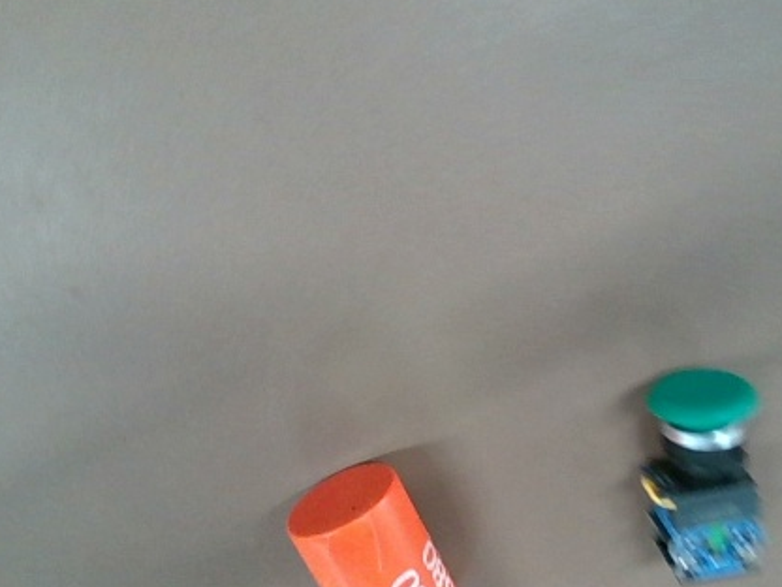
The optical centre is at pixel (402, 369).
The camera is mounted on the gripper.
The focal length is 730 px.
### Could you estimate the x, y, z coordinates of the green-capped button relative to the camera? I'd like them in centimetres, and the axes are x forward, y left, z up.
(26.5, -10.8, -1.1)

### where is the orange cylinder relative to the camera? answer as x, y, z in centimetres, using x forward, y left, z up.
(26.0, 1.5, -6.0)

